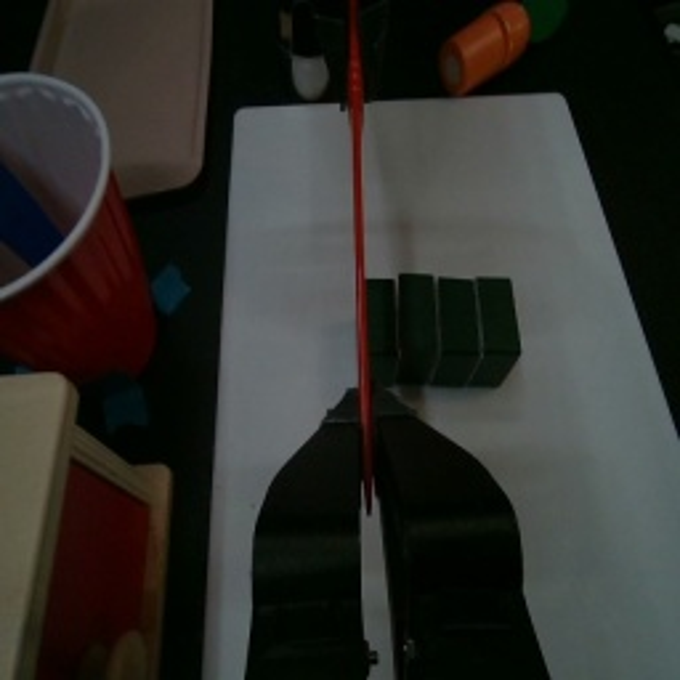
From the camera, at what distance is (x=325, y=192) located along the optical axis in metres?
0.313

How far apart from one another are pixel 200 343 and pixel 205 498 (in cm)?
7.7

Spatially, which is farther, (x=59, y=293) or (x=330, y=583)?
(x=59, y=293)

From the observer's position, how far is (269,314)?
0.914 ft

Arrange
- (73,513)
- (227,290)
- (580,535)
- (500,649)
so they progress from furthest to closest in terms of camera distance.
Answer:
(227,290) → (580,535) → (73,513) → (500,649)

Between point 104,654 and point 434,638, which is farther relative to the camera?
point 104,654

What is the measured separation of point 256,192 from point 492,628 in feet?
0.948

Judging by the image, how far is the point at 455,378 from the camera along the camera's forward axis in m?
0.249

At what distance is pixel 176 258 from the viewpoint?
0.969ft

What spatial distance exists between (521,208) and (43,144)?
310 mm

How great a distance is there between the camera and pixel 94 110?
0.189m

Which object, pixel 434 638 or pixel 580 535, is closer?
pixel 434 638

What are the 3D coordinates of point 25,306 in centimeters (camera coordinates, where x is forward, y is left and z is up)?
(16.5, 12.8, 1.2)

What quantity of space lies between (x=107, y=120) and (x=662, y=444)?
17.72 inches

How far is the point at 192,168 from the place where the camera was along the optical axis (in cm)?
32.0

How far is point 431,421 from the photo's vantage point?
0.253 m

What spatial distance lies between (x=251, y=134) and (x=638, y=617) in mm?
354

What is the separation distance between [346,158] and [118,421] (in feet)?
0.715

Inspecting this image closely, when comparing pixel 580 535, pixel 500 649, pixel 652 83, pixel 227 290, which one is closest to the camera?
pixel 500 649

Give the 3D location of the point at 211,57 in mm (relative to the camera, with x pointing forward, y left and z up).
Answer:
(368, 117, 197)

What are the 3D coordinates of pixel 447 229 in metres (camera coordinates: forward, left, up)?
(0.303, -0.079, 0.065)

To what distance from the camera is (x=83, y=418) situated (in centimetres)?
25.5

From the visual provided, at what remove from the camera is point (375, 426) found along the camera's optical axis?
11.1cm
